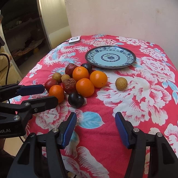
the plate located at (110, 56) depth:
0.23 meters.
the spot at (33, 81)-the spot at (134, 130) closer to camera:
The spot at (134, 130).
viewer distance to the spot at (76, 160):
0.08 meters.
measured depth of the spot at (145, 58):
0.22 meters.
distance from the spot at (129, 68) to the plate located at (110, 56):
0.07 meters.
